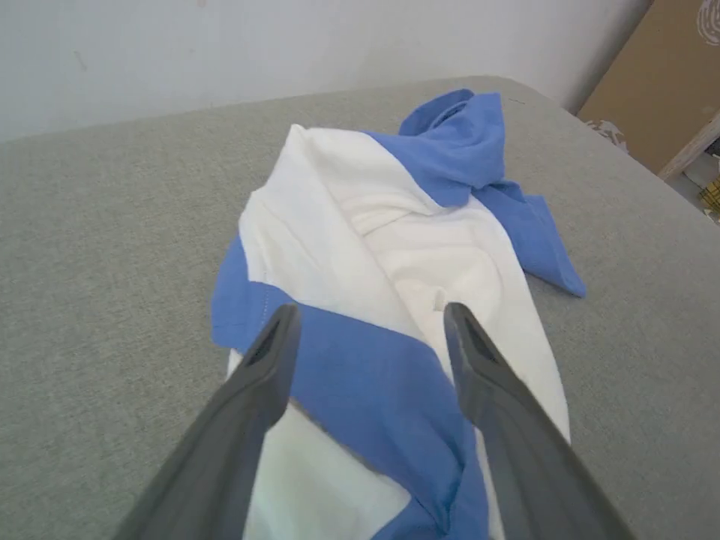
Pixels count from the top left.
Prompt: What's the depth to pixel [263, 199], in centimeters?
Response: The depth is 20.9 cm.

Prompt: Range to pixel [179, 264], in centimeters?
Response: Around 21.6 cm.

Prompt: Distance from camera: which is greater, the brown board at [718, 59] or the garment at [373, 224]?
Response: My answer is the brown board.

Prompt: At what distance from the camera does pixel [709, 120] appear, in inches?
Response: Approximately 26.9 in.

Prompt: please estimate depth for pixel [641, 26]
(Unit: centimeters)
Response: Estimated at 72.4 cm.

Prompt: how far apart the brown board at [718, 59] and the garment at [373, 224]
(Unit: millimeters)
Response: Just about 889 mm.

